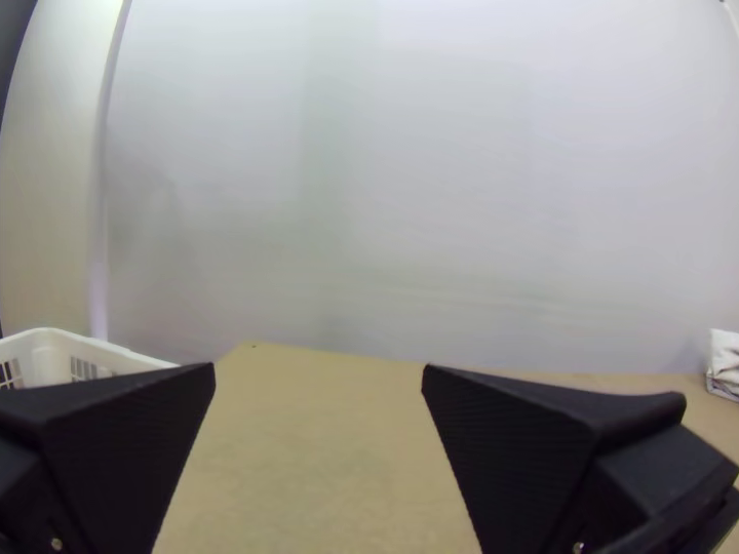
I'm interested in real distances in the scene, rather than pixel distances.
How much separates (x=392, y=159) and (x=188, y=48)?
48.8 cm

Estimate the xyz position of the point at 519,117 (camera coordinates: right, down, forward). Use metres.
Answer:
(0.285, -0.289, 0.563)

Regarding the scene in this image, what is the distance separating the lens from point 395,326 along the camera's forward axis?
63.6cm

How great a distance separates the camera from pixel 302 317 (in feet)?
2.100

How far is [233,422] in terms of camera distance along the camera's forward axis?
333 mm

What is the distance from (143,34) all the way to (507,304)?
38.12 inches

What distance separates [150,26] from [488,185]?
80.4cm

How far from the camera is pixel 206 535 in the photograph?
0.585 ft

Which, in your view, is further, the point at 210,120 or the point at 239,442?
the point at 210,120

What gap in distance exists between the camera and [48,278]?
63.9 centimetres

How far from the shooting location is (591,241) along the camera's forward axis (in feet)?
1.937

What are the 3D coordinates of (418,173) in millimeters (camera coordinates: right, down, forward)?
(87, -177, 592)

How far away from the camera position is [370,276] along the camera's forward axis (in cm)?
62.4

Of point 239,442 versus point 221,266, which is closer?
point 239,442

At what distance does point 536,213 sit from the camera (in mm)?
591

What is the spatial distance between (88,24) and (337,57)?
2.343 feet

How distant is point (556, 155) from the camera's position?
0.570 meters

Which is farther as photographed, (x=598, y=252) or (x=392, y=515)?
(x=598, y=252)

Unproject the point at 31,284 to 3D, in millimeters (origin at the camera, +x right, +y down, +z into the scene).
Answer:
(-927, 16, 646)

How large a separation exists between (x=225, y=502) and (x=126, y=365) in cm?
36.9

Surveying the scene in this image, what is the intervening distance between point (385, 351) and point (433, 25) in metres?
0.625

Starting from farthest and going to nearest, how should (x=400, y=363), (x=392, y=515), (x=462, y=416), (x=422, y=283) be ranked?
(x=422, y=283) → (x=400, y=363) → (x=392, y=515) → (x=462, y=416)

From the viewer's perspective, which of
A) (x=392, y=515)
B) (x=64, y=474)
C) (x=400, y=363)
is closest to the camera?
(x=64, y=474)
